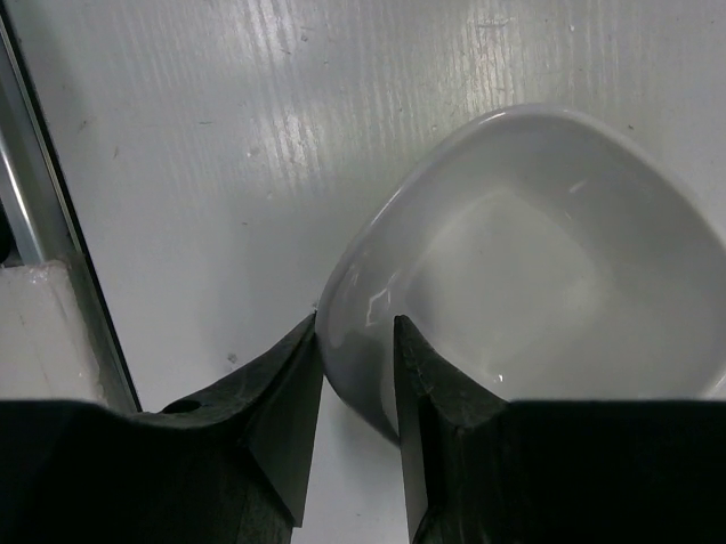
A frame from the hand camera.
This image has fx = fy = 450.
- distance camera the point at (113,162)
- 16.7 cm
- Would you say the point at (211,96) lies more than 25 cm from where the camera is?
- no
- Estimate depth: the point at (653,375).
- 16.3 cm
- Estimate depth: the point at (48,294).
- 17.8 cm
